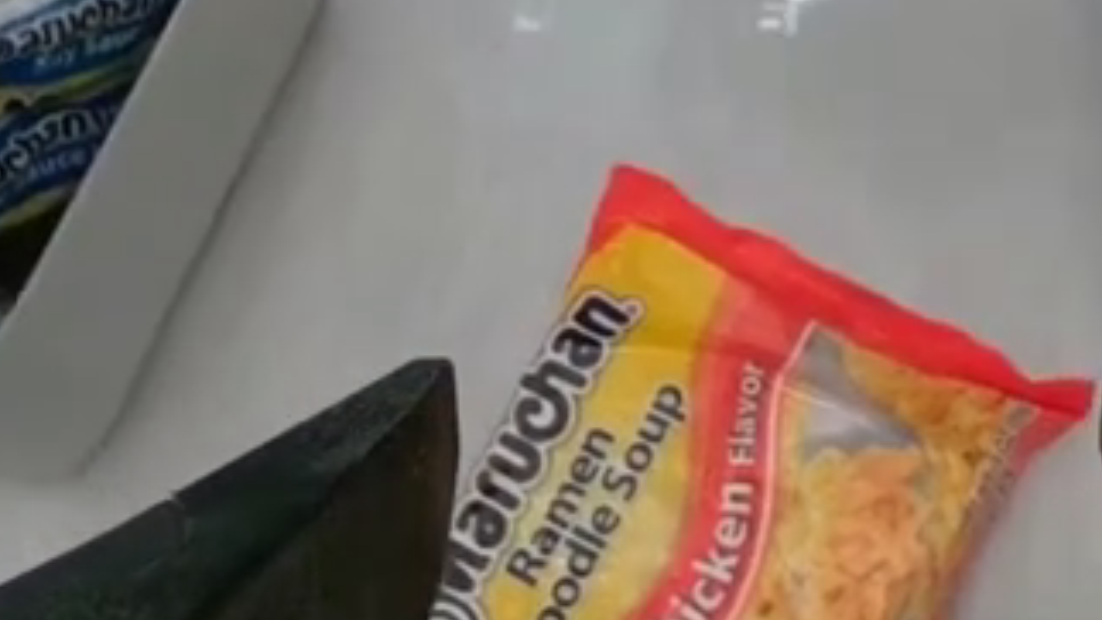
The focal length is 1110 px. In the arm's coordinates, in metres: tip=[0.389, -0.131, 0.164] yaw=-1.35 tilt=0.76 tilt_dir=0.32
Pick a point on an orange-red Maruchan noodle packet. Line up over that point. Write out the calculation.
Orange-red Maruchan noodle packet: pixel (761, 450)
Going straight down, the gripper lands at: (798, 568)
Offset right in the image ~ -0.008 m
Offset up in the image ~ 0.025 m
Image right, in the arm's axes = (cos(yaw), sin(yaw)) = (cos(-1.35), sin(-1.35)) = (0.219, -0.976)
Image up, in the arm's axes = (-sin(yaw), cos(yaw)) = (0.976, 0.219)
Move = offset right * image right + offset up * image up = -0.008 * (0.219, -0.976) + 0.025 * (0.976, 0.219) = (0.023, 0.013) m
Goal = tip + move = (0.389, -0.131) + (0.023, 0.013) = (0.412, -0.118) m
Distance to move = sqrt(0.023**2 + 0.013**2) = 0.026 m
Lined up before the move (within 0.02 m)? 0.026 >= 0.02, so no
